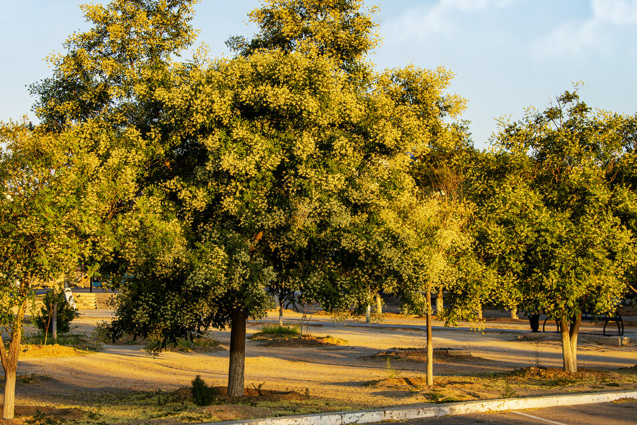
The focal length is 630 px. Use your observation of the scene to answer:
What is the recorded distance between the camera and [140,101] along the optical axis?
1412 centimetres

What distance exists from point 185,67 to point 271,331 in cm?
2410

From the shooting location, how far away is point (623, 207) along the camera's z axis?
17967 millimetres

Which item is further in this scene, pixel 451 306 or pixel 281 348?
pixel 281 348

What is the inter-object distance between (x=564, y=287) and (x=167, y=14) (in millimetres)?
12621

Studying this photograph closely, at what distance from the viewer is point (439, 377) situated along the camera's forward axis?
61.4 ft

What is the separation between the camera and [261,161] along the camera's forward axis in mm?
12194

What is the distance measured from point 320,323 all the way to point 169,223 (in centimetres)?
4055

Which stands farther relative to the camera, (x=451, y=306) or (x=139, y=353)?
(x=139, y=353)

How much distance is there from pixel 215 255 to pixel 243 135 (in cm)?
244

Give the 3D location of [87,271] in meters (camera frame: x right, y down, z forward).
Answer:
(-4.16, 1.05, 11.21)

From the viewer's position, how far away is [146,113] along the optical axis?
14.2 meters

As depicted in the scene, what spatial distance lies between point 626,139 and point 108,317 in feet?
127

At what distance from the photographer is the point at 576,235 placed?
1678 centimetres

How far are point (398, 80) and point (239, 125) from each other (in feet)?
18.1

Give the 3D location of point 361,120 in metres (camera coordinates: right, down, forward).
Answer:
(0.91, -1.98, 13.60)

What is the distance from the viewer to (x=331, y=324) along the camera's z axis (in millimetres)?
50293

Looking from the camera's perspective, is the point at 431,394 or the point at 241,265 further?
the point at 431,394

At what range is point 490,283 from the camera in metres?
16.4

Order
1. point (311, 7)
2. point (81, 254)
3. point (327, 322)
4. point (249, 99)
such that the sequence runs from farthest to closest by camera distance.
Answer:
point (327, 322), point (311, 7), point (249, 99), point (81, 254)

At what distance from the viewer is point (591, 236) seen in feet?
55.0

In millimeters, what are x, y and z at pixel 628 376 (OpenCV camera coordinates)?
(8946, 4736, 18641)

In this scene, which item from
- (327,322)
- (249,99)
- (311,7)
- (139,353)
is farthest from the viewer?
(327,322)
